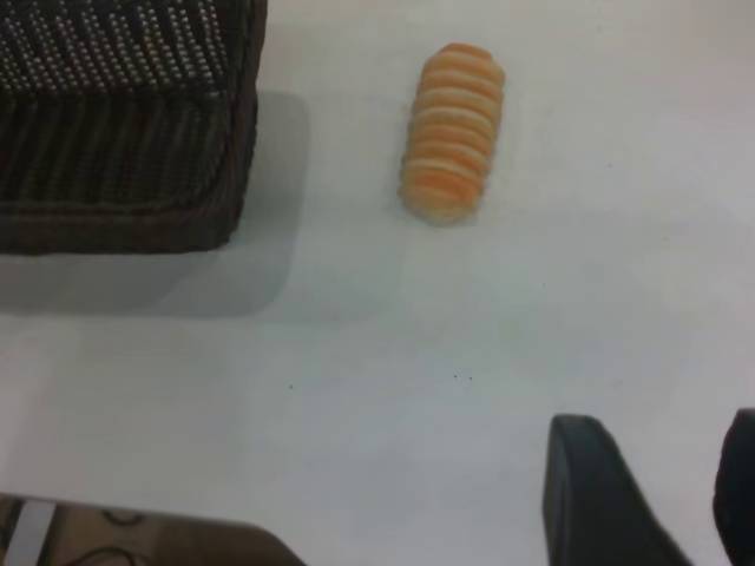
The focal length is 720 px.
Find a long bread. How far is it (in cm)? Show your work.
Position in the image: (452, 133)
Edge pixels: (408, 124), (495, 143)
Size in pixels = √((495 − 408)² + (143 − 124)²) = 89 px
True size ≈ 6.4 cm
Depth = focal length × true size ÷ size in pixels = 720 × 6.4 ÷ 89 = 51.8 cm
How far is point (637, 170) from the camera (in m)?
0.509
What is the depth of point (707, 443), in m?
0.418
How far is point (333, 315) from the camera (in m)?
0.482
